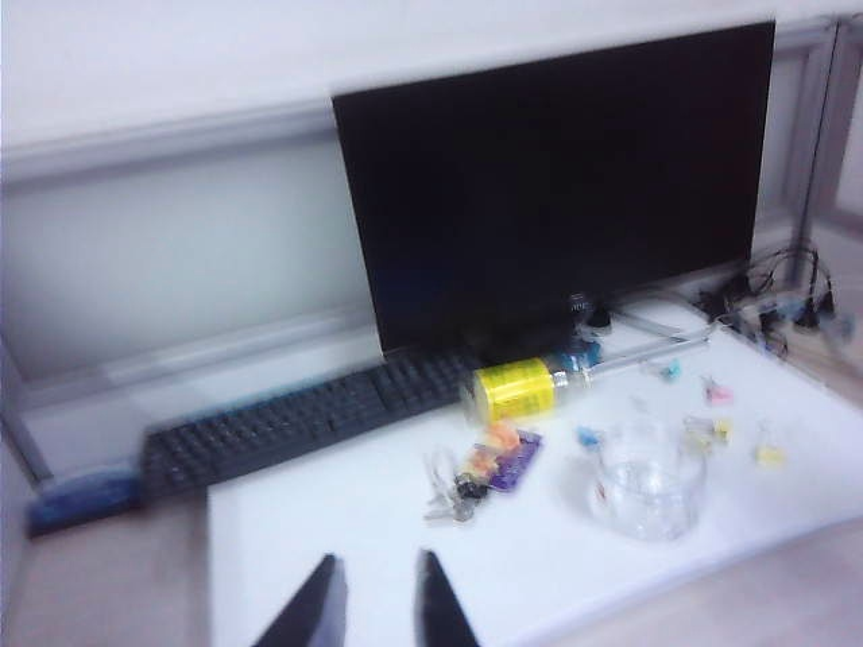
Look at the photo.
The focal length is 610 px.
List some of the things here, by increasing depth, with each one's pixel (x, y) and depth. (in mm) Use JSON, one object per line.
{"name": "clear glass bowl", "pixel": [638, 495], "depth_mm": 592}
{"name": "bunch of keys", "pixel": [448, 502], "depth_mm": 655}
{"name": "purple snack packet", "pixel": [513, 465], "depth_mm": 688}
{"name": "colored binder clip", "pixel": [591, 438], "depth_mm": 713}
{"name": "black monitor", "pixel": [484, 201], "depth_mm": 715}
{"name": "black keyboard", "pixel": [196, 453], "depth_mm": 735}
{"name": "bottle with yellow label", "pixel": [533, 386], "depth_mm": 737}
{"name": "black power plug", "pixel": [808, 321], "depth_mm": 910}
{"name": "black power plug", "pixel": [825, 306], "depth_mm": 930}
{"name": "black power plug", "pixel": [769, 320], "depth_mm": 935}
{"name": "black power plug", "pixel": [712, 303], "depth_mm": 979}
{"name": "black power plug", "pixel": [738, 287], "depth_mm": 1008}

